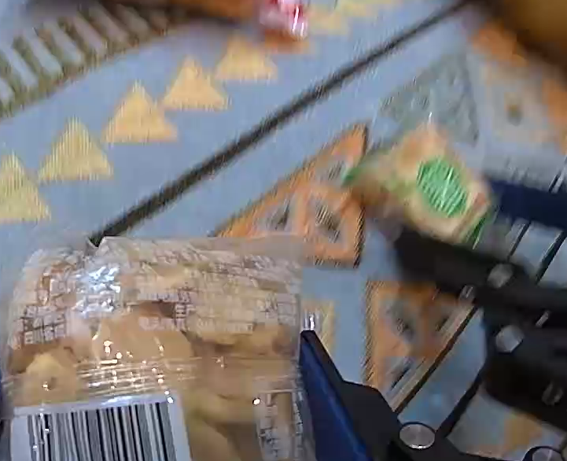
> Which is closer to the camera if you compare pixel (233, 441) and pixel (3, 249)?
Pixel (233, 441).
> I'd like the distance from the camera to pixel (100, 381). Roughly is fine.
89 mm.
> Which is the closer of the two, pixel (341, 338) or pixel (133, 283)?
Pixel (133, 283).
